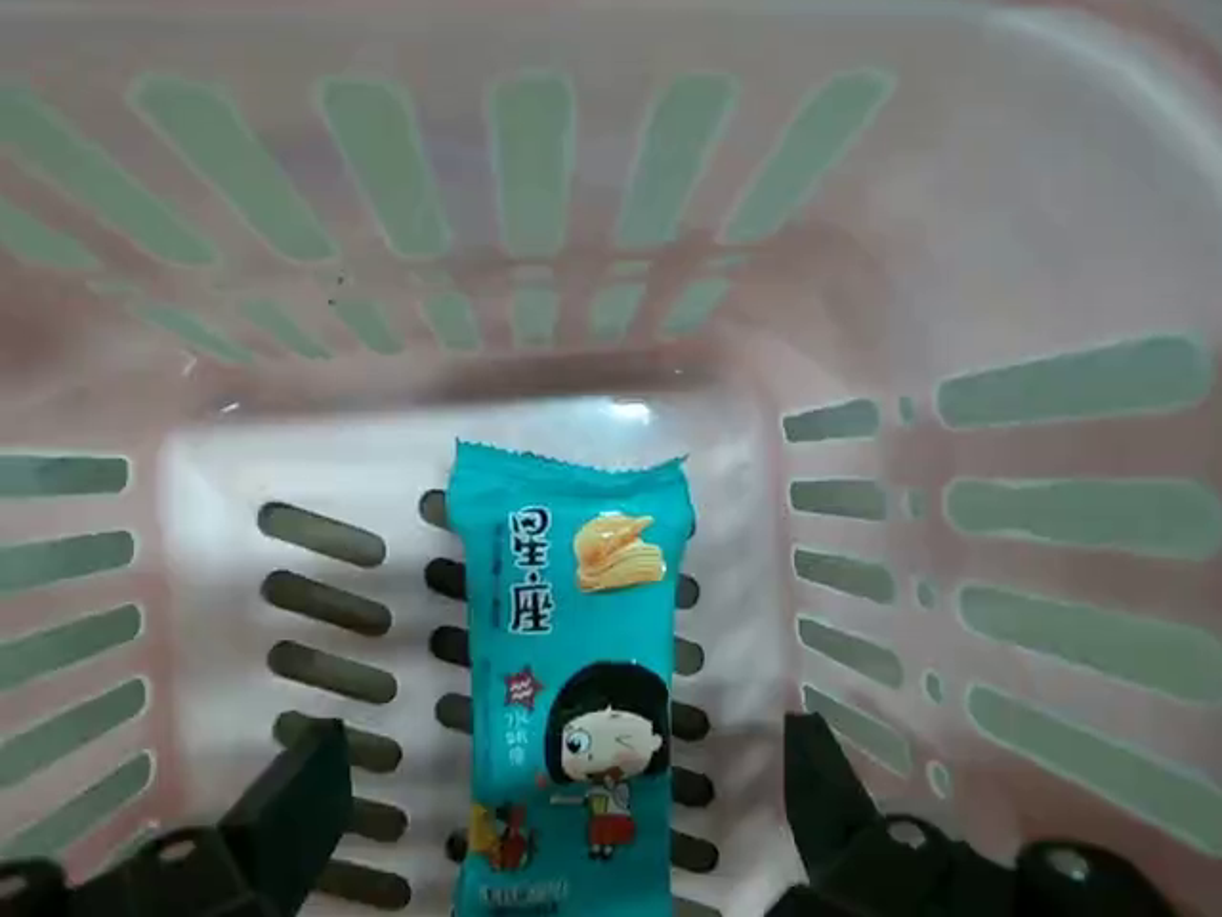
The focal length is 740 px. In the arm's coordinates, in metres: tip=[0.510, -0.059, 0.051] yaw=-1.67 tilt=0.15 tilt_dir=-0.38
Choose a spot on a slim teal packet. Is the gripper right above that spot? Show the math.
Slim teal packet: at (569, 690)
Going straight down, the gripper lands at: (573, 711)
Error right in the picture ≈ 0.000 m
Error up in the picture ≈ 0.005 m
Picture right, in the arm's axes = (cos(yaw), sin(yaw)) = (cos(-1.67), sin(-1.67)) = (-0.099, -0.995)
Picture up, in the arm's axes = (-sin(yaw), cos(yaw)) = (0.995, -0.099)
Move = error right × picture right + error up × picture up = 0.000 × (-0.099, -0.995) + 0.005 × (0.995, -0.099) = (0.005, 0.000) m
Target = tip + move = (0.510, -0.059) + (0.005, 0.000) = (0.515, -0.059) m
Distance to move = √(0.005² + 0.000²) = 0.005 m
Lined up (within 0.02 m)? 0.005 < 0.02, so yes
